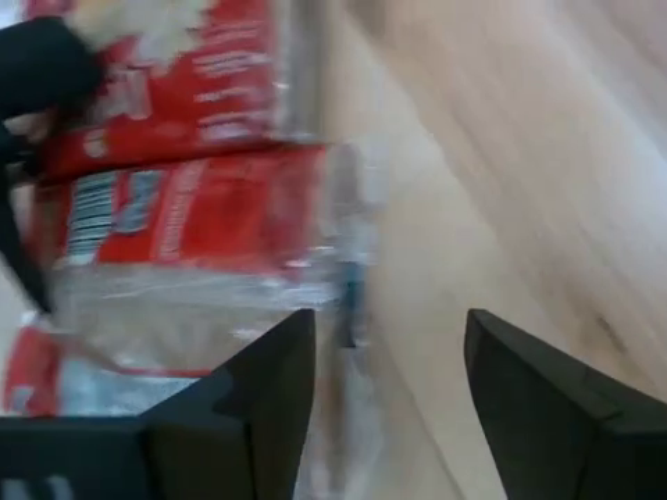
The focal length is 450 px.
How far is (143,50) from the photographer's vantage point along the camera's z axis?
0.17 meters

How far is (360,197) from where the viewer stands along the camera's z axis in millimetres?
143

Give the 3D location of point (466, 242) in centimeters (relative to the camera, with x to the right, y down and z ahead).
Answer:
(3.7, -0.2, 12.4)

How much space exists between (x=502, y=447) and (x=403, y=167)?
83mm

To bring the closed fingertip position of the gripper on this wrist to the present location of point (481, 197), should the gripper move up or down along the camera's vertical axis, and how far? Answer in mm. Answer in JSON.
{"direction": "up", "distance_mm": 33}

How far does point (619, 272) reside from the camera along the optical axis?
0.340 ft

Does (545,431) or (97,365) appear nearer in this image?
(545,431)

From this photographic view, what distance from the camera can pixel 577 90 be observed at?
116 millimetres

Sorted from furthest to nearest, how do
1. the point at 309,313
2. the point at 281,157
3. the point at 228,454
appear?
the point at 281,157 > the point at 309,313 > the point at 228,454

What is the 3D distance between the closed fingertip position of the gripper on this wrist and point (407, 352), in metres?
0.02

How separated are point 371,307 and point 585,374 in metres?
0.07

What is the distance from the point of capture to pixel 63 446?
0.03m

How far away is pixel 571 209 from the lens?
11.1 centimetres

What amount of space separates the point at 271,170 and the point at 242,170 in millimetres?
12

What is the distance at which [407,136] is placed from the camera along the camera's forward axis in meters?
0.14

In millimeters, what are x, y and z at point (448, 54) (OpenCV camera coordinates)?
(35, -60, 137)

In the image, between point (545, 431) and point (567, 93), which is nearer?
point (545, 431)

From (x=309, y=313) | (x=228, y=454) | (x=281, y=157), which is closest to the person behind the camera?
(x=228, y=454)

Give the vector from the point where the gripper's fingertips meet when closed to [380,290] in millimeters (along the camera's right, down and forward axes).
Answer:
(0, -7, 25)

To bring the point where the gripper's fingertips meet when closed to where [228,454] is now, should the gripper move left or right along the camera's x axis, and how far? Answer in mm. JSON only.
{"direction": "left", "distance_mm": 25}

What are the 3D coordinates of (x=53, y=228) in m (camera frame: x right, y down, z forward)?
(-0.113, -0.009, 0.184)

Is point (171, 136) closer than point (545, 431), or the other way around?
point (545, 431)

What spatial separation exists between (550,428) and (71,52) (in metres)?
0.20

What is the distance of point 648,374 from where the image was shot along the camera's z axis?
0.10m

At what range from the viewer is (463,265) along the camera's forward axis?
12.3 cm

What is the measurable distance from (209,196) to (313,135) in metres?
0.04

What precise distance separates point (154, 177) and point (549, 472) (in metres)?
0.15
